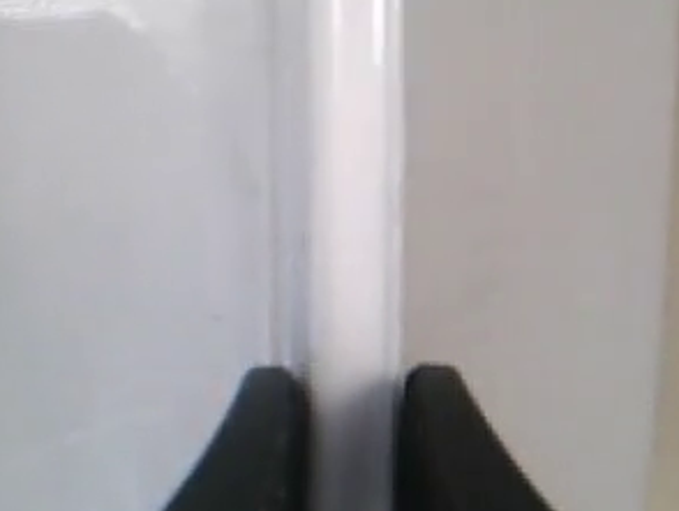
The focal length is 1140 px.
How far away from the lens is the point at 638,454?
0.709ft

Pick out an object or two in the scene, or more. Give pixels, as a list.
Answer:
- flat white lid [543,105]

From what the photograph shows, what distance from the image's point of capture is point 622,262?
20.8 centimetres

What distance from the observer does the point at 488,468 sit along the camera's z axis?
0.10 meters

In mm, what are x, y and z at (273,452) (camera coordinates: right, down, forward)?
(-6, 16, 99)

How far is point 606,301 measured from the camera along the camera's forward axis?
0.21 m

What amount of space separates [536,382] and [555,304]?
15 millimetres

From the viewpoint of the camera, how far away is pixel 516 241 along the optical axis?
206 millimetres

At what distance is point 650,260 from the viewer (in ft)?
0.68

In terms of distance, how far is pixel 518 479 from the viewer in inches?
3.73

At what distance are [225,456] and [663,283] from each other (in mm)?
138

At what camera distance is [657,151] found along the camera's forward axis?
206 millimetres

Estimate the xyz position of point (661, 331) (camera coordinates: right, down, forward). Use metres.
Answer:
(0.059, 0.014, 0.210)
